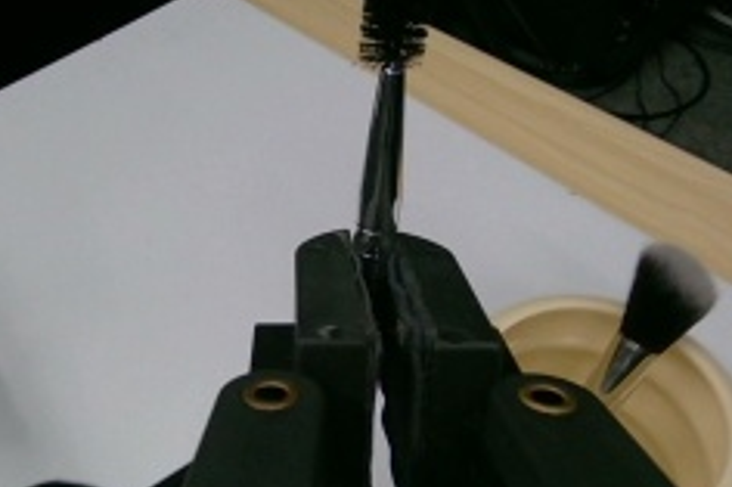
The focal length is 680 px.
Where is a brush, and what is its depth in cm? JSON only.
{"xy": [671, 290], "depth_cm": 21.5}
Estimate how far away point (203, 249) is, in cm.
41.7
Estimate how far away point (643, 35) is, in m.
1.395
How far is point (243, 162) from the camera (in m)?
0.462
